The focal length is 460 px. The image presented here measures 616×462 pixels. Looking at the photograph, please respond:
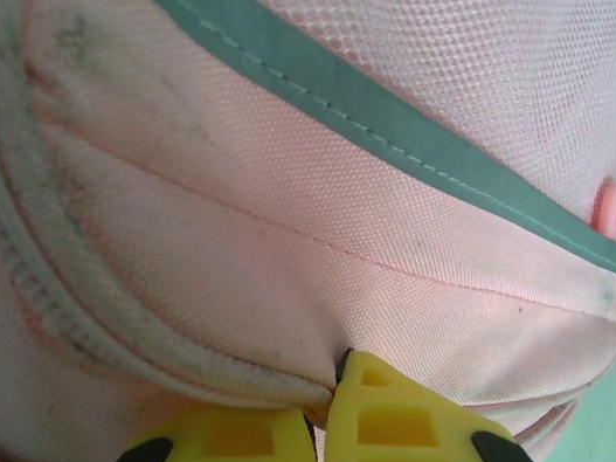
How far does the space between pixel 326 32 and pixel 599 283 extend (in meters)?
0.134

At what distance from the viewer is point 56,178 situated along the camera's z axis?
0.217 ft

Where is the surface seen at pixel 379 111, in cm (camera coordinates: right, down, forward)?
(1.5, -2.5, 9.4)

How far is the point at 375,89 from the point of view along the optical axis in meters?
0.093

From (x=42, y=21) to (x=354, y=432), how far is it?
0.072 meters

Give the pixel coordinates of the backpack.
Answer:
[290, 169]

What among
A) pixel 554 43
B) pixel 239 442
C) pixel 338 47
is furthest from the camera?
pixel 554 43

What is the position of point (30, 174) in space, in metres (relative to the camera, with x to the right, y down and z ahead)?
(-0.039, -0.008, 0.064)

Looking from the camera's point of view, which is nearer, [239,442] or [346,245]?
[239,442]

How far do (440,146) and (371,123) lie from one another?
2.1cm

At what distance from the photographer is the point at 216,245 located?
0.261 feet

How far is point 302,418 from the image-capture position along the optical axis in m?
0.070

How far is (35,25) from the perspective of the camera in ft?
0.202

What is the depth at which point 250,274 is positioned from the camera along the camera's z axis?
8.4cm

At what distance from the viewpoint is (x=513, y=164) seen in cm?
12.2

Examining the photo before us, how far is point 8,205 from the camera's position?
64 millimetres

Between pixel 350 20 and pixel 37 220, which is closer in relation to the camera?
pixel 37 220

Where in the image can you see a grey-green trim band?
(407, 133)

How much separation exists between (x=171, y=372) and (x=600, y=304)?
0.500ft
